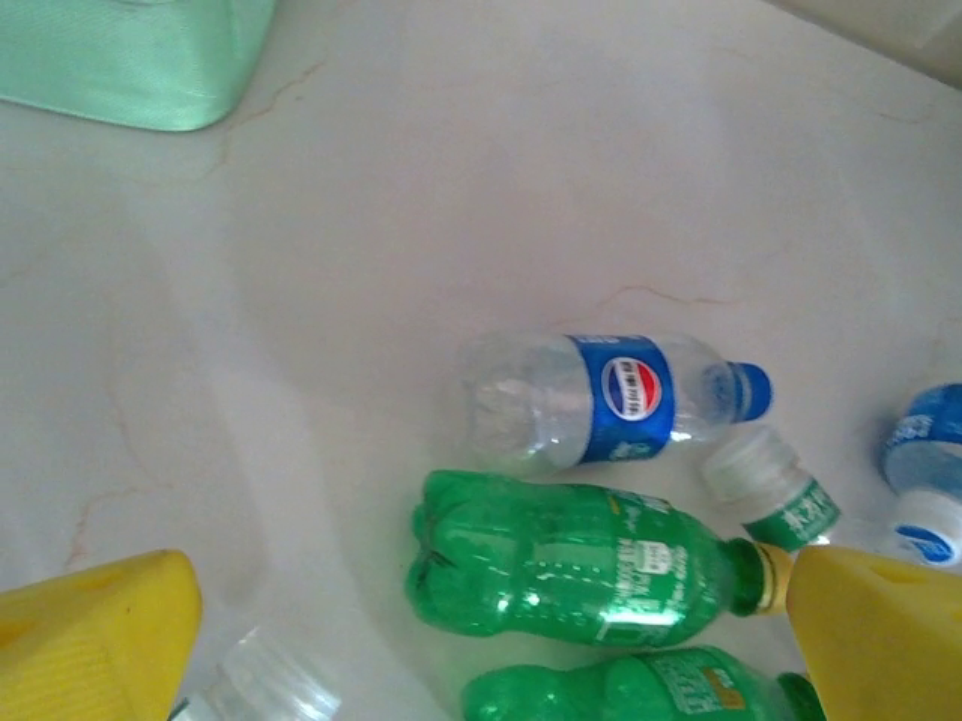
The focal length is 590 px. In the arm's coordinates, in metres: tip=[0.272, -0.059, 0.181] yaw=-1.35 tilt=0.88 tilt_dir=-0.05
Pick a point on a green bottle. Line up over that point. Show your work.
Green bottle: pixel (586, 568)
Where the gripper would land: (368, 591)
Error right in the picture: about 0.069 m
Error up in the picture: about 0.007 m
Picture right, in the arm's axes = (cos(yaw), sin(yaw)) = (cos(-1.35), sin(-1.35)) = (0.219, -0.976)
Picture up, in the arm's axes = (-sin(yaw), cos(yaw)) = (0.976, 0.219)
Move = error right * picture right + error up * picture up = 0.069 * (0.219, -0.976) + 0.007 * (0.976, 0.219) = (0.022, -0.066) m
Goal = tip + move = (0.272, -0.059) + (0.022, -0.066) = (0.294, -0.125) m
Distance to move = sqrt(0.022^2 + (-0.066)^2) = 0.070 m
Lined up to begin with (within 0.02 m)? 0.070 >= 0.02, so no
